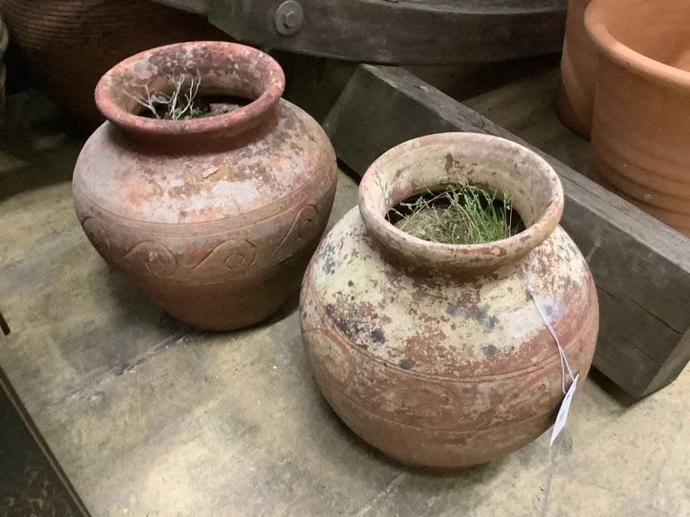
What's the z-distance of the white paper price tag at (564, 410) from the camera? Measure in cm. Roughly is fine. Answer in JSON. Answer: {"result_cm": 96}
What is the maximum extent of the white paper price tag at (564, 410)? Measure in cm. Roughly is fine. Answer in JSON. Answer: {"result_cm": 9}
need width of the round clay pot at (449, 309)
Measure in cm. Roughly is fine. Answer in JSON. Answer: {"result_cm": 40}
